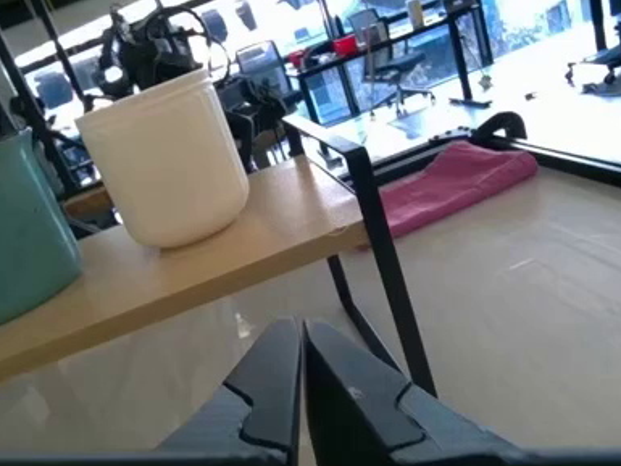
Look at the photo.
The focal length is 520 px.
Prompt: Is the gap between the camera and the spot at pixel x=215, y=8 smaller than 280 cm?
Response: no

Prompt: The spot at pixel x=529, y=158 and the spot at pixel x=521, y=79: distance in centimeters? Roughly is fine.
Response: roughly 428 cm

Prompt: Of the spot at pixel x=521, y=79 and the spot at pixel x=323, y=233, which lies nearer to the camera?
Response: the spot at pixel x=323, y=233

Prompt: Which lies at the greater depth: the spot at pixel x=297, y=34 or the spot at pixel x=529, y=158?
Response: the spot at pixel x=297, y=34

Prompt: What depth would a depth sensor at the camera report for the spot at pixel x=121, y=195 in centimeters? Roughly is fine.
Response: roughly 30 cm

Prompt: How far does the camera sit from the spot at pixel x=544, y=197 in centimeters? Roughly is fine.
Response: roughly 57 cm

